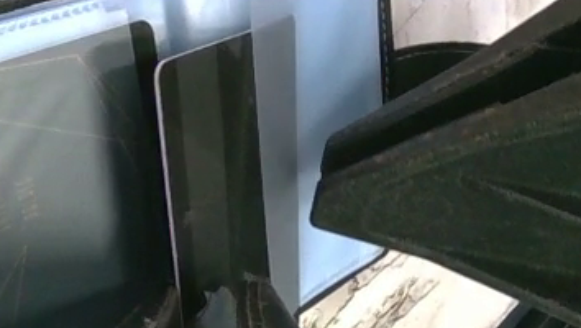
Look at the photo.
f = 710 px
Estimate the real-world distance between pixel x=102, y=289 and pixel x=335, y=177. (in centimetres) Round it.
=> approx 6 cm
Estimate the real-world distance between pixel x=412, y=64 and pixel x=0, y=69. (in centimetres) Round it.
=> approx 13 cm
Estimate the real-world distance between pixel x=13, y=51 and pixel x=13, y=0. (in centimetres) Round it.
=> approx 1 cm
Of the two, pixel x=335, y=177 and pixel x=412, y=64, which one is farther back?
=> Pixel x=412, y=64, I'd say.
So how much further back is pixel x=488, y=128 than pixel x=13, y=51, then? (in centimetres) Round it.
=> 3 cm more distance.
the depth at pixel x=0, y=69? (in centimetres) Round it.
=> That's 11 cm.
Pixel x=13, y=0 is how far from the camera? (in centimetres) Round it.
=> Roughly 12 cm from the viewpoint.
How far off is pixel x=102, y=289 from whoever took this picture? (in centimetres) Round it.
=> Around 14 cm.
